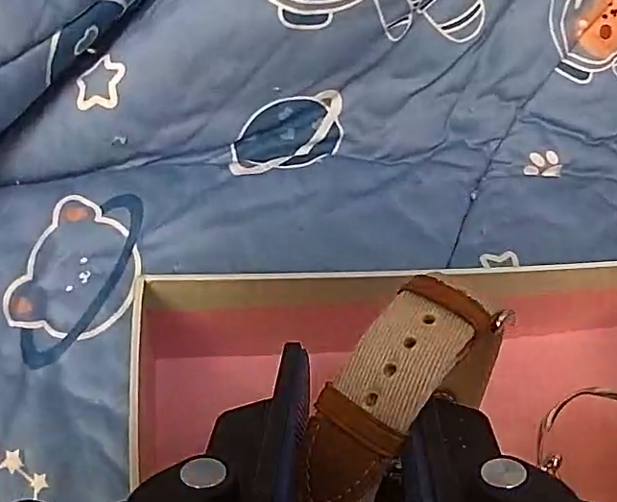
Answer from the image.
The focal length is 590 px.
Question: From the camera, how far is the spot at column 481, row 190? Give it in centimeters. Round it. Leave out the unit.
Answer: 25

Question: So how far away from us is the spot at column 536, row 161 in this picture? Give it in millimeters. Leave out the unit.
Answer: 258

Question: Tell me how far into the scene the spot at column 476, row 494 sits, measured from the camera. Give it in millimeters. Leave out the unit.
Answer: 77

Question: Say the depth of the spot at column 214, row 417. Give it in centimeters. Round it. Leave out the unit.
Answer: 17

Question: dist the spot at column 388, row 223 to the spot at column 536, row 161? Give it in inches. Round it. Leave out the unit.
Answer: 3

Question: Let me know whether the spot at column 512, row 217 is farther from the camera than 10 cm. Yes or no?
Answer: yes

